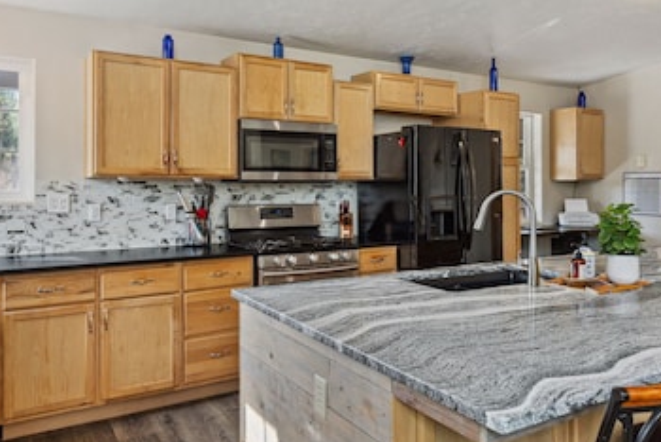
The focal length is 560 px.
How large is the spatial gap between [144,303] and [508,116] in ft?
11.0

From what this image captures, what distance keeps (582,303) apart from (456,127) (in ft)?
9.38

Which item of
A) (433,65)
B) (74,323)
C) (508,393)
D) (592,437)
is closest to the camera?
(508,393)

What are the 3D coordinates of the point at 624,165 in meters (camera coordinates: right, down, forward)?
(3.00, -0.58, 5.61)

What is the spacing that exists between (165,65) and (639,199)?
465 centimetres

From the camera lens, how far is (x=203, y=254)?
3459 millimetres

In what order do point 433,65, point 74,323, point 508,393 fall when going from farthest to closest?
1. point 433,65
2. point 74,323
3. point 508,393

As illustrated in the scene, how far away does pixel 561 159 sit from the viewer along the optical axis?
222 inches

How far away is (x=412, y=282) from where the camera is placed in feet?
7.65

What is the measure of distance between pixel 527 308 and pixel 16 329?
98.0 inches

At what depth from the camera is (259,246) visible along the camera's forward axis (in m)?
3.71

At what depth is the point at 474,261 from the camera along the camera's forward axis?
177 inches

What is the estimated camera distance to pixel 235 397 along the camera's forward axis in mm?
3610

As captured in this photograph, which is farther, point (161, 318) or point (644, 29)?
point (644, 29)

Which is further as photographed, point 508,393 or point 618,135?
point 618,135

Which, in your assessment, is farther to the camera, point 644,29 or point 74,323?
point 644,29

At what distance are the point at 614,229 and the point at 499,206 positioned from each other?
258cm

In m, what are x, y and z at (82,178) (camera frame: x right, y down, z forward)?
(-1.56, -0.28, 3.51)

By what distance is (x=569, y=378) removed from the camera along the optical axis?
123 cm

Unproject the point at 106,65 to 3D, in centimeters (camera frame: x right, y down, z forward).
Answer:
(-132, -92, 323)

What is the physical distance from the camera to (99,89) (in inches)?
127

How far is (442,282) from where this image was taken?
2.39 meters

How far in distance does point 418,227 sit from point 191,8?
2.18 metres
